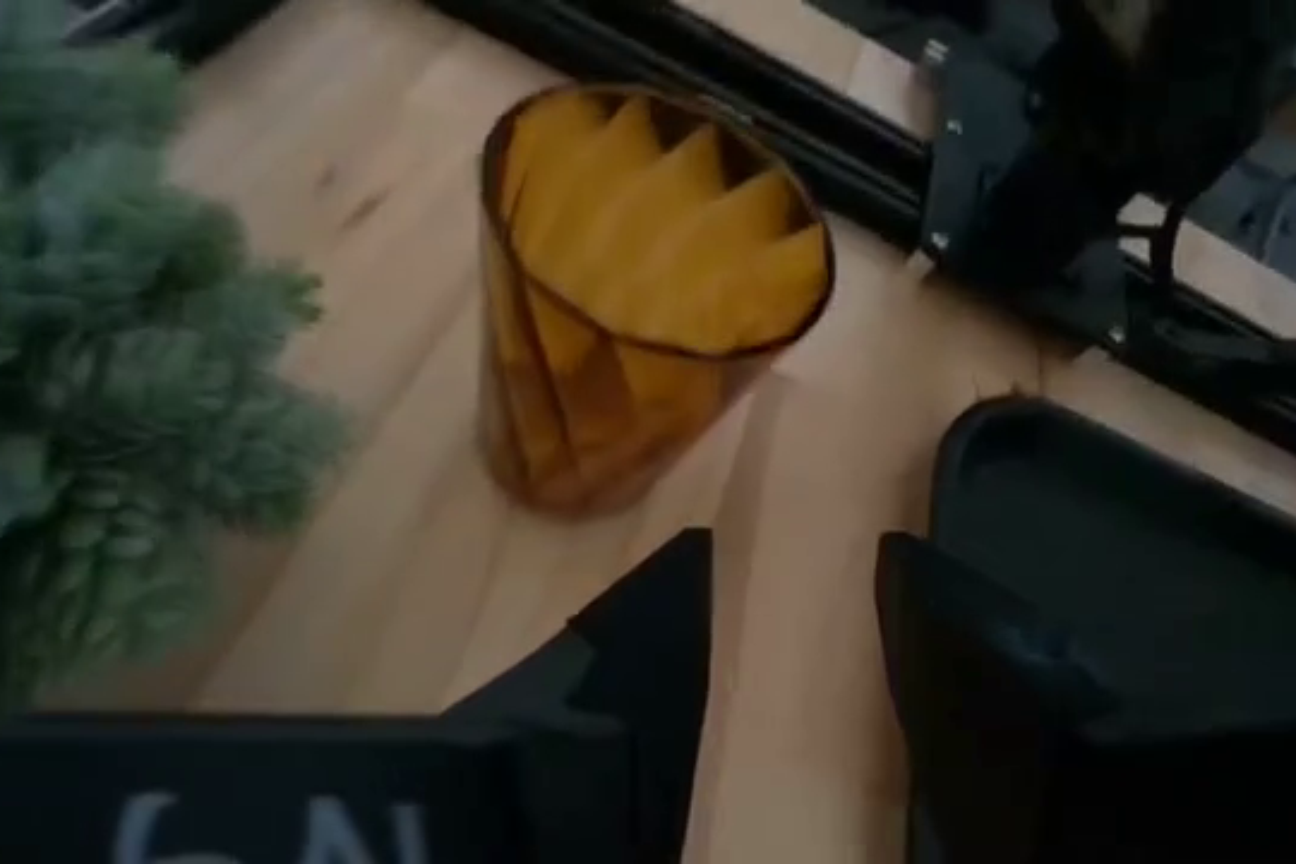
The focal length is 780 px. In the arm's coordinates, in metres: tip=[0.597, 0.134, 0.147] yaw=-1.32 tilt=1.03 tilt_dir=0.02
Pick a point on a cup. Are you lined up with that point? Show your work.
Cup: pixel (649, 286)
Going straight down, the gripper lands at: (598, 795)
Offset right in the picture ≈ -0.014 m, after correcting for the viewing angle (in raw pixels, the point is right of the landing spot)
Offset up in the picture ≈ 0.123 m
Picture right, in the arm's axes = (cos(yaw), sin(yaw)) = (cos(-1.32), sin(-1.32)) = (0.248, -0.969)
Picture up, in the arm's axes = (-sin(yaw), cos(yaw)) = (0.969, 0.248)
Move = offset right × picture right + offset up × picture up = -0.014 × (0.248, -0.969) + 0.123 × (0.969, 0.248) = (0.116, 0.044) m
Goal = tip + move = (0.597, 0.134) + (0.116, 0.044) = (0.713, 0.178) m
Length of the move = √(0.116² + 0.044²) = 0.124 m
Lined up (within 0.02 m)? 0.124 ≥ 0.02, so no
